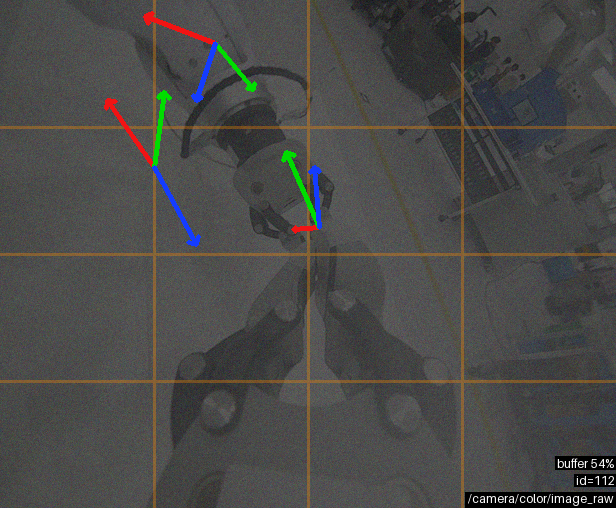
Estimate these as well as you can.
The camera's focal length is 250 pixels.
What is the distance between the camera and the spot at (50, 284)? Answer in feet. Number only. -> 0.8
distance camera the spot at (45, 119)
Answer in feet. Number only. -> 0.9
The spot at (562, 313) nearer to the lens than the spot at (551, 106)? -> yes
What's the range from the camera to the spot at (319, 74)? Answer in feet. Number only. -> 7.7
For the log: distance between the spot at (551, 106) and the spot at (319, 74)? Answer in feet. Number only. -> 17.9
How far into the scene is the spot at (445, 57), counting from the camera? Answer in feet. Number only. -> 11.5
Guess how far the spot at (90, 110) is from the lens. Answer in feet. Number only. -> 1.0
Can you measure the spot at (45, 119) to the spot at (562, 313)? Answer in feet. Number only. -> 19.5
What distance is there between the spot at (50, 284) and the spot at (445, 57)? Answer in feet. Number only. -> 16.4
